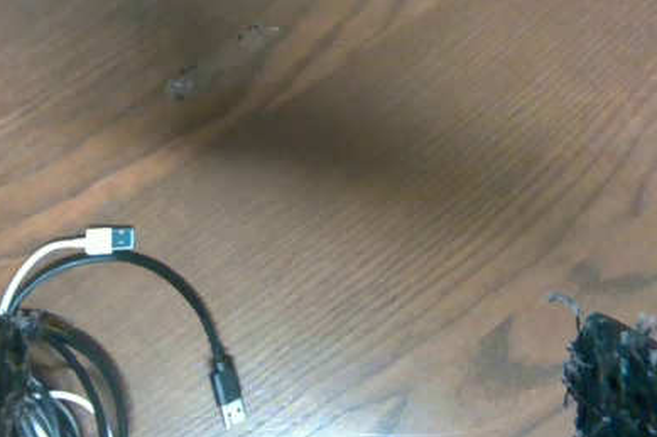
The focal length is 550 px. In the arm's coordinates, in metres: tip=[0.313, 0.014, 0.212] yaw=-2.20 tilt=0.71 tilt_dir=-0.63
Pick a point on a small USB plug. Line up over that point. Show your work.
Small USB plug: at (222, 377)
Going straight down, the gripper lands at: (286, 350)
Error right in the picture ≈ -0.036 m
Error up in the picture ≈ -0.015 m
Picture right, in the arm's axes = (cos(yaw), sin(yaw)) = (cos(-2.20), sin(-2.20)) = (-0.589, -0.808)
Picture up, in the arm's axes = (-sin(yaw), cos(yaw)) = (0.808, -0.589)
Move = error right × picture right + error up × picture up = -0.036 × (-0.589, -0.808) + (-0.015) × (0.808, -0.589) = (0.009, 0.038) m
Target = tip + move = (0.313, 0.014) + (0.009, 0.038) = (0.322, 0.052) m
Length of the move = √(0.009² + 0.038²) = 0.039 m
Lined up already (within 0.02 m)? 0.039 ≥ 0.02, so no
